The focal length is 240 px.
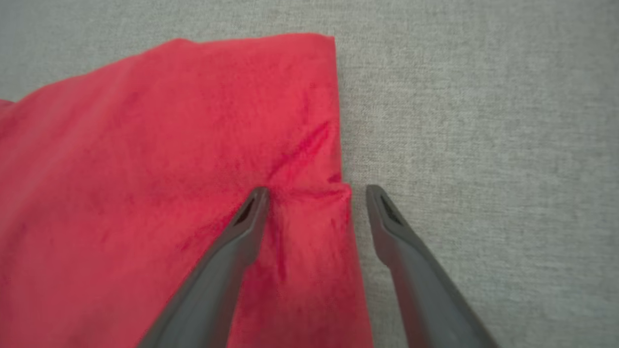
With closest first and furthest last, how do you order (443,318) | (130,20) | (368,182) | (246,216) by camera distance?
1. (443,318)
2. (246,216)
3. (368,182)
4. (130,20)

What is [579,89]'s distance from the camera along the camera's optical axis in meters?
0.11

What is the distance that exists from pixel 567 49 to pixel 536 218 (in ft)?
0.28

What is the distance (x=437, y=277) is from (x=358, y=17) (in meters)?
0.13

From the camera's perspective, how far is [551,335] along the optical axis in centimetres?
9.2

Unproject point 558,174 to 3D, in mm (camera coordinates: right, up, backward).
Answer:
(106, 0, -101)

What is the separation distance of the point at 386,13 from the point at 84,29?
20.7 centimetres

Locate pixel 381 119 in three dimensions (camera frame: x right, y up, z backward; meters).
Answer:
(0.034, 0.026, -0.116)

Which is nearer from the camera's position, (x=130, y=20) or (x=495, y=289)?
(x=495, y=289)

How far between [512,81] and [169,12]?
0.20 meters

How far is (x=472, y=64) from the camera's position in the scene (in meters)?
0.12

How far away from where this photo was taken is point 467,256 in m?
0.10

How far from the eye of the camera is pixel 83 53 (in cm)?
15.9

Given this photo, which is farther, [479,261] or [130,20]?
[130,20]

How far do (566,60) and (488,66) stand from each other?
37 millimetres

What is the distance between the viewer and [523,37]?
0.12 meters

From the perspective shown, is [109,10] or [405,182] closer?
[405,182]

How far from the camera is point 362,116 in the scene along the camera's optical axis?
0.12 metres

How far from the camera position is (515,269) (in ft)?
0.32

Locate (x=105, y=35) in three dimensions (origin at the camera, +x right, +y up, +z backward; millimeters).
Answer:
(-139, 95, -159)

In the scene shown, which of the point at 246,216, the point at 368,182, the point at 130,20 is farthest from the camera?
the point at 130,20

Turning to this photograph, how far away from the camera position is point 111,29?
0.16 metres

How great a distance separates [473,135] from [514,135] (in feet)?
0.06
